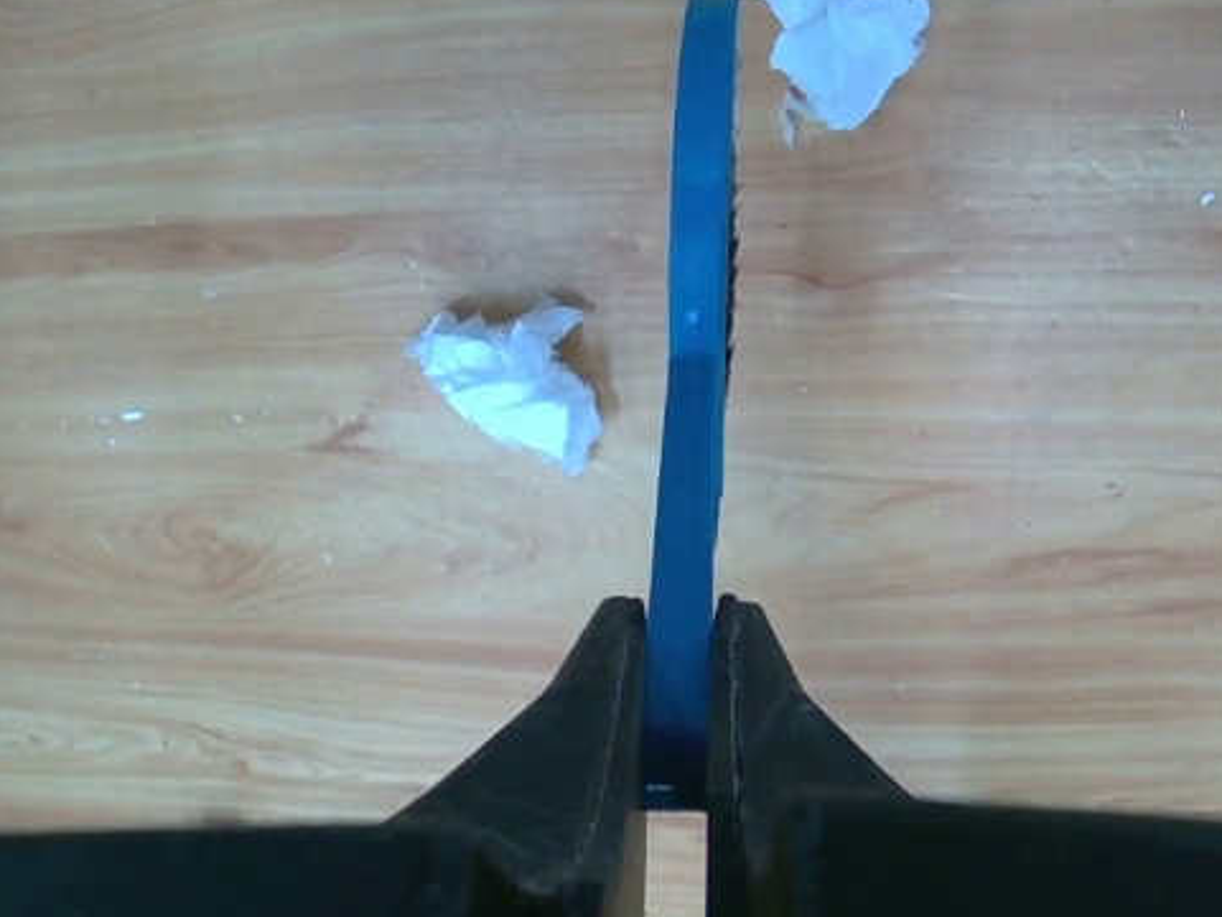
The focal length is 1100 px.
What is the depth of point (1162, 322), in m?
0.294
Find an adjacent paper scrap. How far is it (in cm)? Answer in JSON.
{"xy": [492, 368], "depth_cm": 30.4}
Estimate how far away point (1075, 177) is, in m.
0.284
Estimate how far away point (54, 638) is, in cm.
39.8
